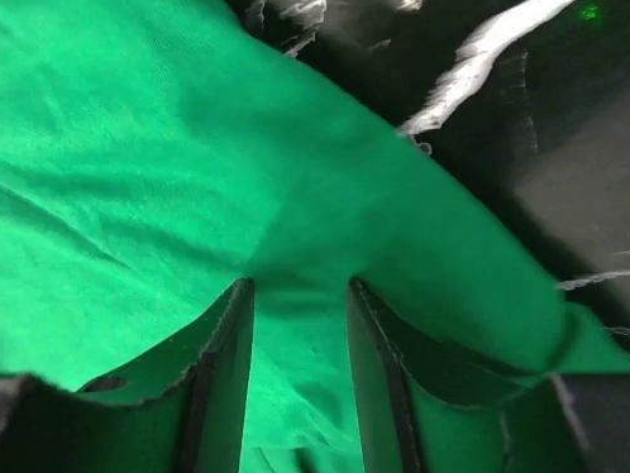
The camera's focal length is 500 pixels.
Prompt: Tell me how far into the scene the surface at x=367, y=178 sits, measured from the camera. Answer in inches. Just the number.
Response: 5.1

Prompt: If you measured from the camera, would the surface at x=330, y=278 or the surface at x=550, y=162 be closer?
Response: surface at x=550, y=162

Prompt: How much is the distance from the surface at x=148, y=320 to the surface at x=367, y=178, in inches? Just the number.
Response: 3.9

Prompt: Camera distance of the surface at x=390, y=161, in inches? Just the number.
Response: 5.0

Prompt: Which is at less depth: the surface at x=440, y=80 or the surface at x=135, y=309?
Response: surface at x=440, y=80

